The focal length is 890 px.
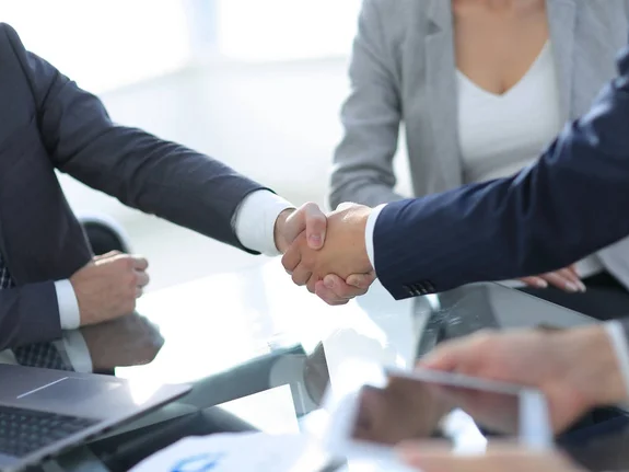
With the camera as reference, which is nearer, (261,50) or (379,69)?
(379,69)

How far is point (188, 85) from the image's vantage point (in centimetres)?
384

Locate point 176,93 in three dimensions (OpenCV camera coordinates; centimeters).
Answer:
(-59, -61, 380)

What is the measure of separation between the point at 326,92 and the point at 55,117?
204cm

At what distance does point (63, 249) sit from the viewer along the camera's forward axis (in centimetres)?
165

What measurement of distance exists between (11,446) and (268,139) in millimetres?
2870

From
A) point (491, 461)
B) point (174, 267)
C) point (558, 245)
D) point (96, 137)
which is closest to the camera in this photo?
point (491, 461)

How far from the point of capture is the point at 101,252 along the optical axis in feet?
6.01

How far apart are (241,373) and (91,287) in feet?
1.18

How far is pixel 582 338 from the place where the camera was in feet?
2.99

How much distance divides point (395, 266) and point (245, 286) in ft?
1.17

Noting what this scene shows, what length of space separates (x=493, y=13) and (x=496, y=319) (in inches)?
31.5

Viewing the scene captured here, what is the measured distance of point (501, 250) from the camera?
1.23 metres

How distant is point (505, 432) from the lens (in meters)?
0.78

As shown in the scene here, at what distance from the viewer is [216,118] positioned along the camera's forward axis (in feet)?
12.7

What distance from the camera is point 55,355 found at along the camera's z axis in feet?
4.44

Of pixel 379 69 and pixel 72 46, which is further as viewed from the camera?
pixel 72 46

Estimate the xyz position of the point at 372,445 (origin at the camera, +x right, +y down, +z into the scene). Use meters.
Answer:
(0.05, 0.18, 0.76)

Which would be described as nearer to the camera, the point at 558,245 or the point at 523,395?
the point at 523,395

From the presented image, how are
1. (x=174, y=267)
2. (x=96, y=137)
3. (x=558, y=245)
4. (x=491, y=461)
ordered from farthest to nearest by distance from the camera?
(x=174, y=267) > (x=96, y=137) > (x=558, y=245) > (x=491, y=461)

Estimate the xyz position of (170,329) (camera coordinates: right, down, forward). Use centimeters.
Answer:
(-24, 15, 145)

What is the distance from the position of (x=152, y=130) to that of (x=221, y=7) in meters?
0.59

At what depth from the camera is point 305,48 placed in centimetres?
359
